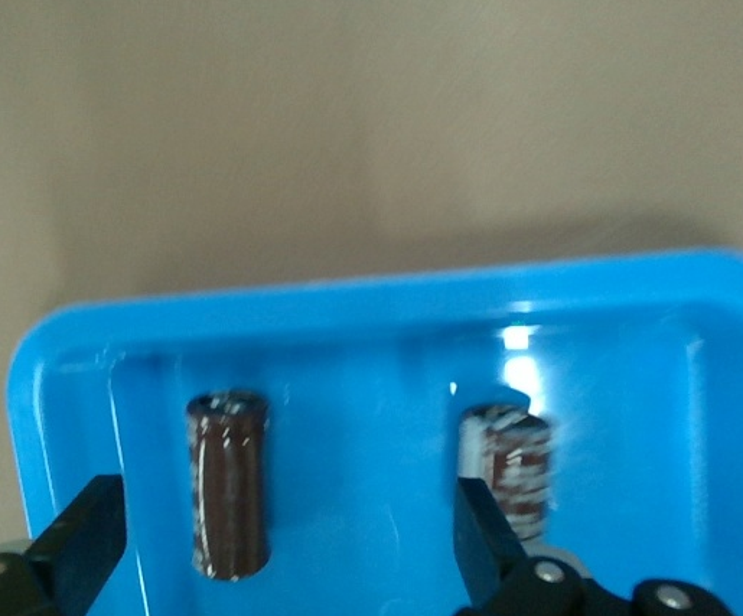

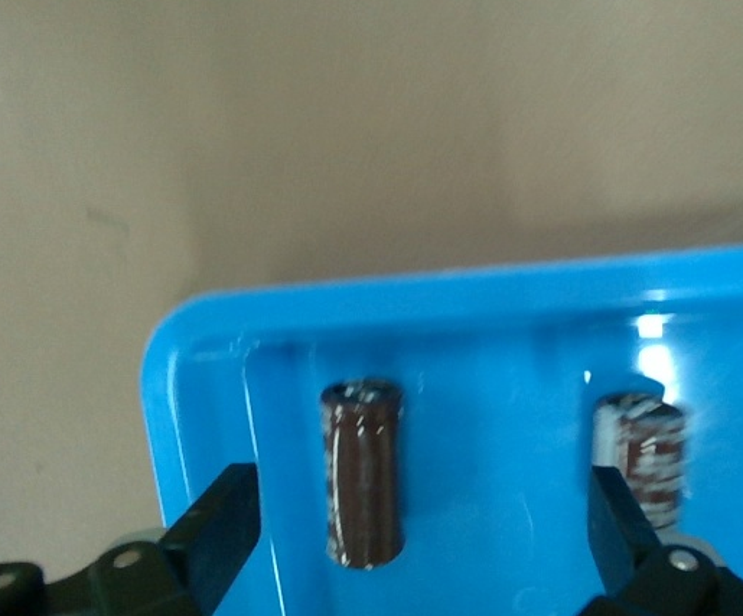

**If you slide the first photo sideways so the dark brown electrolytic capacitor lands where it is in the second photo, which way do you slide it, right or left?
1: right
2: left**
1

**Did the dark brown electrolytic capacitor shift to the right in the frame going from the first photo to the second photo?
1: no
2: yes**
2

